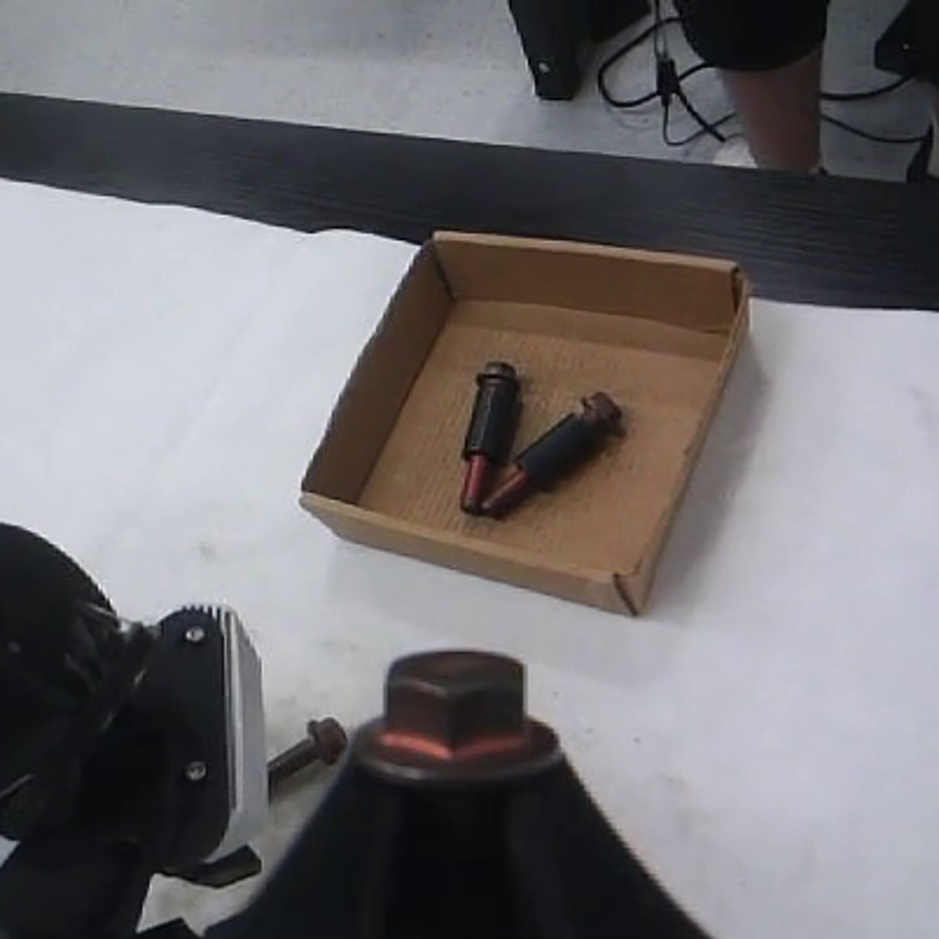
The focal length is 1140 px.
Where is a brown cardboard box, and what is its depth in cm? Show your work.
Location: (631, 325)
Endpoints: (463, 571), (582, 246)
Apparent span = √((582 − 463)² + (571 − 246)²) = 346 px
Actual span ≈ 15.5 cm
Distance from the camera = focal length × actual span ÷ apparent span = 1140 × 15.5 ÷ 346 = 51.1 cm
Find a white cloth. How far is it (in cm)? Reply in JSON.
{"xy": [886, 734], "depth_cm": 41.2}
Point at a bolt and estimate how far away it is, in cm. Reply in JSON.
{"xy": [325, 741], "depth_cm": 46.5}
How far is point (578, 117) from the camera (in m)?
1.611
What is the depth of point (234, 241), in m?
0.653
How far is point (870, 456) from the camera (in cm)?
46.5
